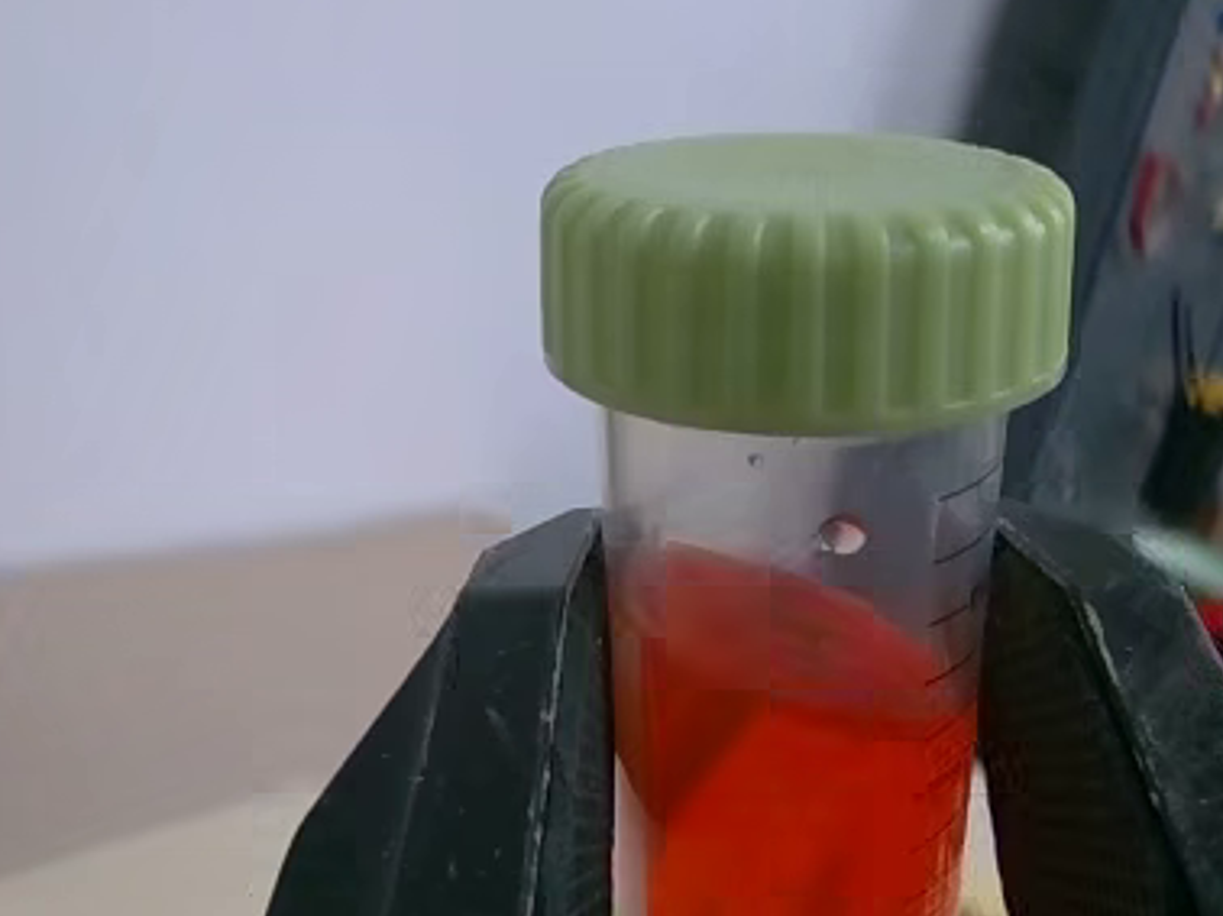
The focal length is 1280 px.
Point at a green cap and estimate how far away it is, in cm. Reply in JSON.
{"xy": [749, 283], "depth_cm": 6.9}
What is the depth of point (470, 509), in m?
0.781
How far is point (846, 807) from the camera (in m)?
0.084
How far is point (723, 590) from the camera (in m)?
0.080
